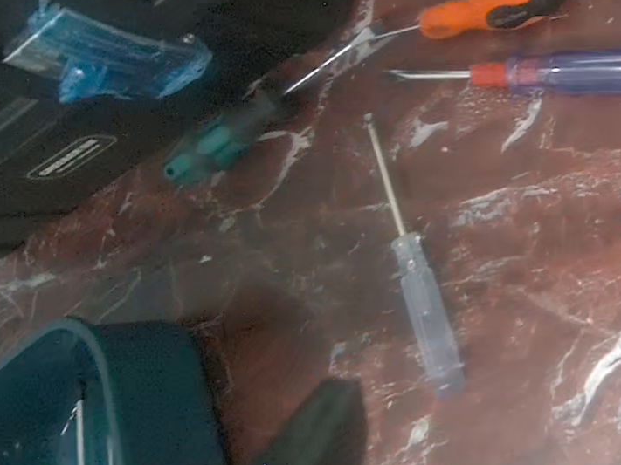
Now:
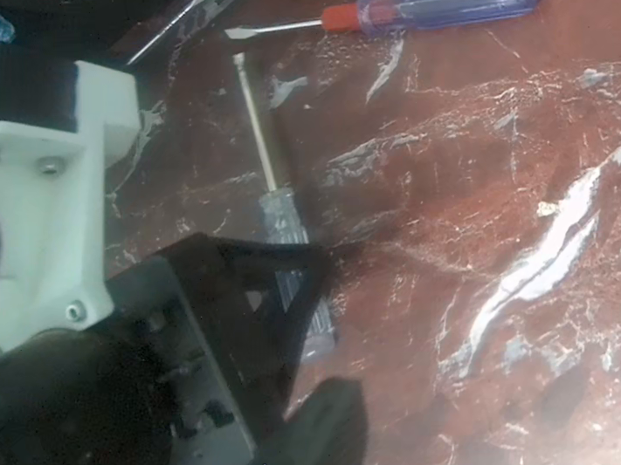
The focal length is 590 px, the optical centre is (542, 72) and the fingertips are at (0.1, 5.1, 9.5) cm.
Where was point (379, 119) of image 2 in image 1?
[512, 170]
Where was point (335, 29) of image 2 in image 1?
[481, 83]
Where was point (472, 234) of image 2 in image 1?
[593, 289]
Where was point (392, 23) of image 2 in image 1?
[534, 85]
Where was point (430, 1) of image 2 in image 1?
[575, 70]
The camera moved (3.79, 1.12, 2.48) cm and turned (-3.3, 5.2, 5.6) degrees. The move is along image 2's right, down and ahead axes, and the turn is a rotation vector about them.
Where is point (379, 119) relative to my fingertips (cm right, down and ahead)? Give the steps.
In image 1: (512, 170)
Lens distortion: small
With the camera's turn undone = (512, 170) rotated by (3.3, -5.2, -5.6) degrees = (467, 141)
Disparity in x = 467 − 379 = 88 px
Pixels from centre = 467 − 542 = -75 px
Depth = (focal length × move right − pixels from centre × move ahead) / disparity = (590 × 3.79 − (-75) × 2.48) / 88 = (2236.1 − (-186)) / 88 = 2422.1 / 88 = 27.5 cm
Right of the camera ≈ -7.6 cm
Down from the camera ≈ 2.0 cm
Offset = (right, down, depth) − fingertips = (-7.6, 2.0, 27.5) − (0.1, 5.1, 9.5) = (-7.7, -3.1, 18.0) cm
Would the fingertips close on that exact spot? no
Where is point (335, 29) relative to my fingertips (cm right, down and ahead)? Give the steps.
In image 1: (481, 83)
Lens distortion: small
With the camera's turn undone = (481, 83) rotated by (3.3, -5.2, -5.6) degrees = (426, 58)
Disparity in x = 426 − 335 = 91 px
Pixels from centre = 426 − 542 = -116 px
Depth = (focal length × move right − pixels from centre × move ahead) / disparity = (590 × 3.79 − (-116) × 2.48) / 91 = (2236.1 − (-287.68)) / 91 = 2523.78 / 91 = 27.7 cm
Right of the camera = (x − centre x) × depth / focal length = (335 − 542) × 27.7 / 590 = -9.7 cm
Down from the camera = (y − centre y) × depth / focal length = (29 − 72) × 27.7 / 590 = -2.0 cm
Offset = (right, down, depth) − fingertips = (-9.7, -2.0, 27.7) − (0.1, 5.1, 9.5) = (-9.8, -7.1, 18.2) cm
Would the fingertips close on that exact spot? no
